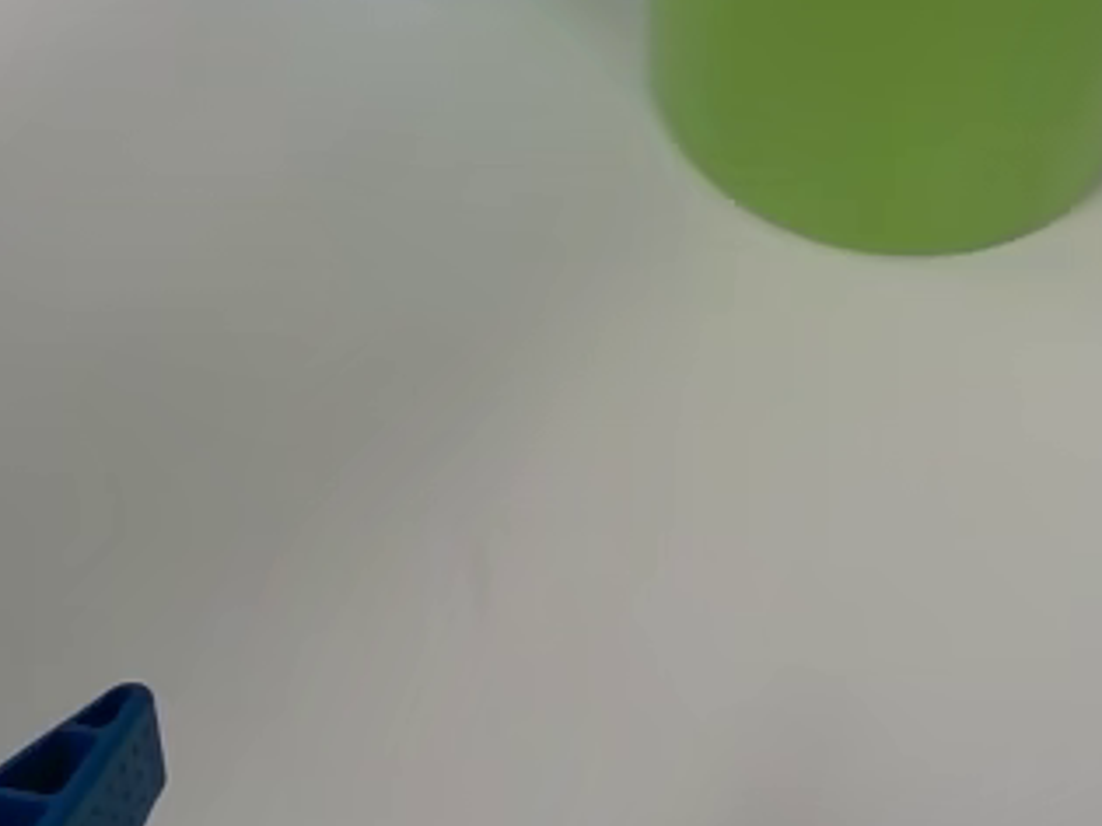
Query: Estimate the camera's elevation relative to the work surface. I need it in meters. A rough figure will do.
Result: 0.31 meters.
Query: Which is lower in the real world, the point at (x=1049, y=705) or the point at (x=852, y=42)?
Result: The point at (x=1049, y=705).
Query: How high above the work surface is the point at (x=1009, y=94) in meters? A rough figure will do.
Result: 0.06 meters.
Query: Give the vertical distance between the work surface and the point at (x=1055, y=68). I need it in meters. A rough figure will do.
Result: 0.07 meters.
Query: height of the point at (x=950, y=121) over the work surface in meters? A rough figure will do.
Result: 0.06 meters.
